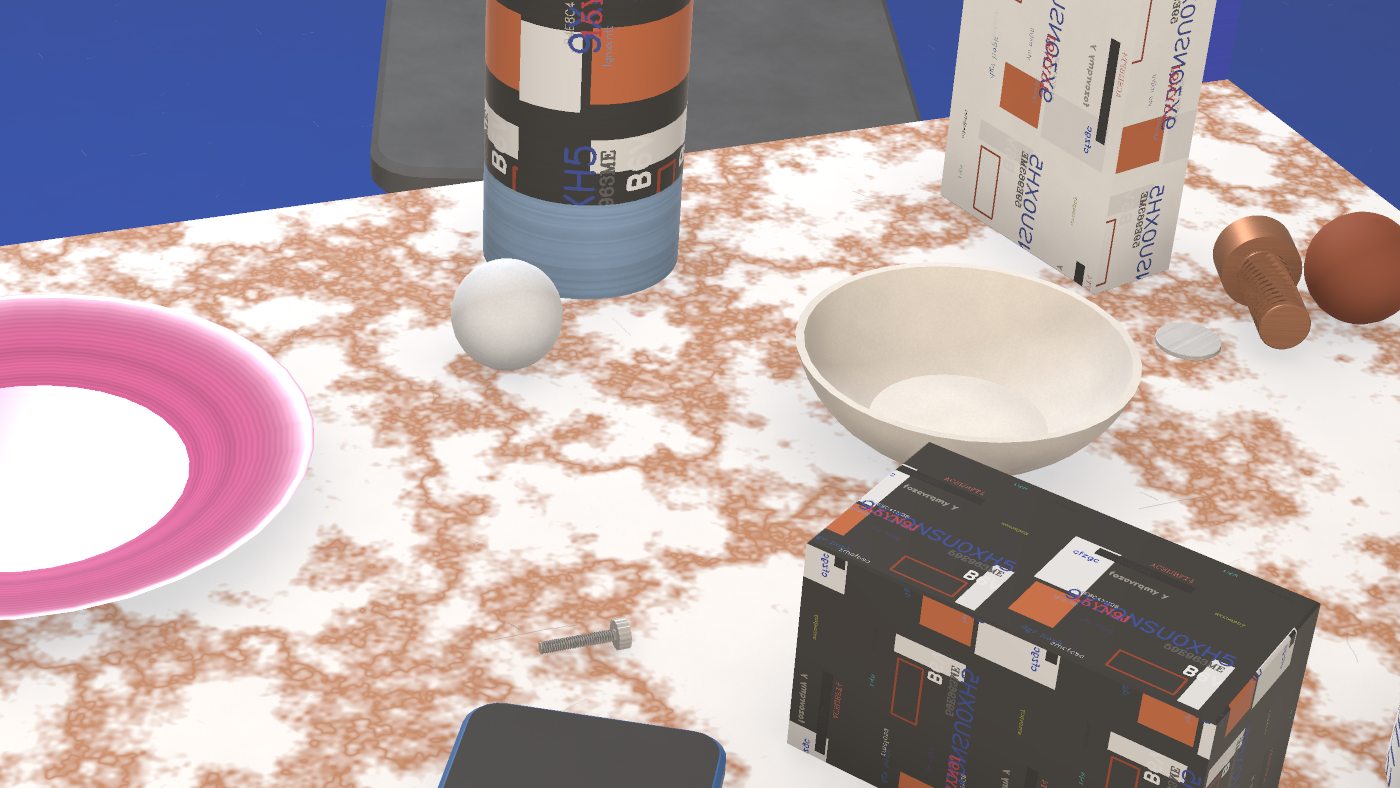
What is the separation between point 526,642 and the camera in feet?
2.56

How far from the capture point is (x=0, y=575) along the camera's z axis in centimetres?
78.3

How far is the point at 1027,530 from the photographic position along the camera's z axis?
0.72 m

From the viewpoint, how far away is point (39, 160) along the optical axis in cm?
288.2

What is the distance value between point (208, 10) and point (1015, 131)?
241.3cm

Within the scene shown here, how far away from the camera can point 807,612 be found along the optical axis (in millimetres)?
717

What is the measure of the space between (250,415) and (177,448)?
26 millimetres

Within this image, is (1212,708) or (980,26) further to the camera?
(980,26)

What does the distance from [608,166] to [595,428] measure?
106 millimetres

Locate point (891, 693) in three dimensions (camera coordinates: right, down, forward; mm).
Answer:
(54, 84, 711)

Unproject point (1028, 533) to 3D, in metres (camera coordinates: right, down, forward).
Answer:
(0.092, 0.039, 0.715)

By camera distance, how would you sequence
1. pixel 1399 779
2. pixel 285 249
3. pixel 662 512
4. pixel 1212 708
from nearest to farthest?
pixel 1212 708
pixel 1399 779
pixel 662 512
pixel 285 249

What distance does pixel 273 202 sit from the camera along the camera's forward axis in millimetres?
2829

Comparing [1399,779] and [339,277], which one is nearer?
[1399,779]

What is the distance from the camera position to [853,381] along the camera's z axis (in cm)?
90.1

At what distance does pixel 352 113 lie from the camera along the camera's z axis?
9.935 feet

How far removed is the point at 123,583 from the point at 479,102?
1.29m
